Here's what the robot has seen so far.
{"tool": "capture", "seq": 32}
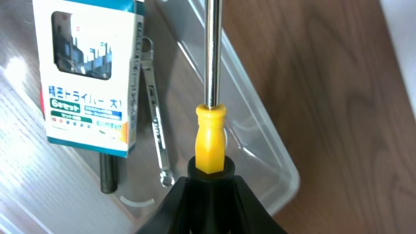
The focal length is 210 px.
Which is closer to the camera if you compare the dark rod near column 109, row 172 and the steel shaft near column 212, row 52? the steel shaft
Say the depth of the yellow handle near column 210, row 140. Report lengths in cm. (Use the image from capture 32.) 8.0 cm
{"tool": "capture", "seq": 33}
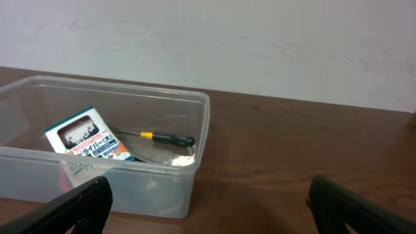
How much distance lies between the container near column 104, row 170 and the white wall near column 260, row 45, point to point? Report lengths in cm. 46.8 cm
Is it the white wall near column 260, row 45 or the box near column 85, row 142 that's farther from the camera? the white wall
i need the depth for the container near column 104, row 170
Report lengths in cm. 21.2 cm
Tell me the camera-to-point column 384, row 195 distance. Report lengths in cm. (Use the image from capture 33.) 32.4 cm
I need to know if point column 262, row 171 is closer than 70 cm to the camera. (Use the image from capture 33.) yes
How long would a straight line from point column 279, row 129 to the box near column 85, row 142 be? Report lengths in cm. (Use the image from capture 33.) 37.4 cm
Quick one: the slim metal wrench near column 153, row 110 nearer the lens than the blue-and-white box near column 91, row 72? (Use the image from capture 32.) no
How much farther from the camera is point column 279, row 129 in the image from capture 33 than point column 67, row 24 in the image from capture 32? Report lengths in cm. 30.9 cm
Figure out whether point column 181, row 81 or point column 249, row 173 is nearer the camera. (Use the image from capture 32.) point column 181, row 81
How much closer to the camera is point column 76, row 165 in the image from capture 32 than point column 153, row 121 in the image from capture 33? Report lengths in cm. 16.7 cm
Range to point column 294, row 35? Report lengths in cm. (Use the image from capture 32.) 26.0 cm
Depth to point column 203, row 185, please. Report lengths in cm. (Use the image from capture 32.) 8.0 cm
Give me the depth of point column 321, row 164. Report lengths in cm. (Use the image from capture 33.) 37.6 cm
